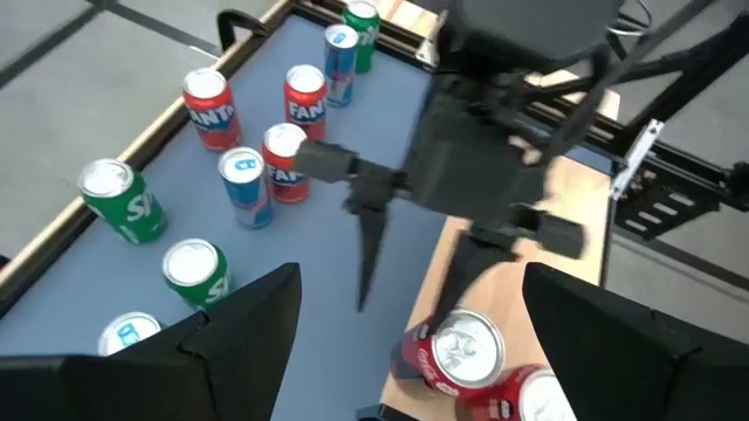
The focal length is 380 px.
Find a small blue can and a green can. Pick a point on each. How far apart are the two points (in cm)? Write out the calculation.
Small blue can: pixel (240, 163), depth ≈ 46.5 cm
Green can: pixel (118, 198), depth ≈ 43.3 cm
Gap in the image plane ≈ 13.7 cm
Depth gap = 46.5 - 43.3 = 3.2 cm
Distance = √(gap in the image plane² + depth gap²) = √(13.7² + 3.2²) = 14.1 cm
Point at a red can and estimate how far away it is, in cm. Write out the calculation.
Pixel: (206, 91)
Edges: (191, 115), (233, 103)
Size in the image = √((233 - 191)² + (115 - 103)²) = 44 px
Physical size ≈ 6.0 cm
Depth = focal length · physical size / size in the image = 380 · 6.0 / 44 = 51.8 cm
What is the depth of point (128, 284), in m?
0.50
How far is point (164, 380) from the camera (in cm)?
5.0
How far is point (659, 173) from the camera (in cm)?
78.4
